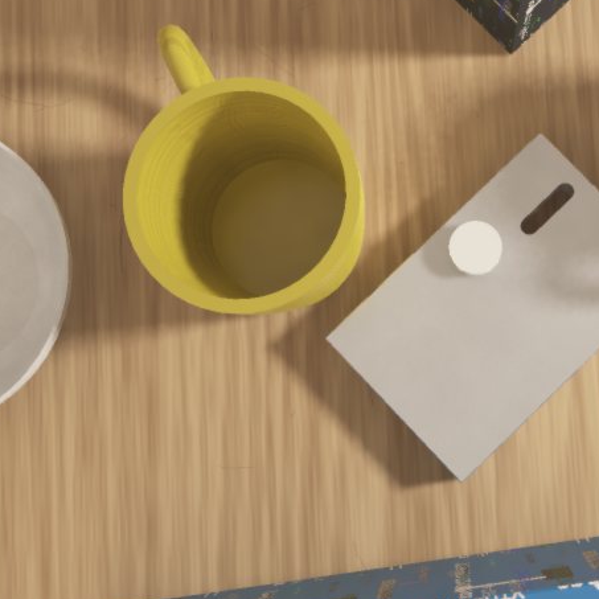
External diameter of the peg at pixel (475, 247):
0.8 inches
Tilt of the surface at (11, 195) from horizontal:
45°
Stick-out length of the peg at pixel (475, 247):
0.3 inches
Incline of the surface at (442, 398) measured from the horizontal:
0°
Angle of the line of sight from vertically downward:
10°
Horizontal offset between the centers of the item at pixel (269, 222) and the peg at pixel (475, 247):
3.2 inches
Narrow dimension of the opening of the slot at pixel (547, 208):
0.3 inches
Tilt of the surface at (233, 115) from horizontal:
86°
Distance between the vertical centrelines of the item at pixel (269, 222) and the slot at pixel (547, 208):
4.4 inches
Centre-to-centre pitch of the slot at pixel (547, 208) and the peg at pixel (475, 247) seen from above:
1.3 inches
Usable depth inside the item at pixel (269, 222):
3.3 inches
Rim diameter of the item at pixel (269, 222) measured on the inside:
2.9 inches
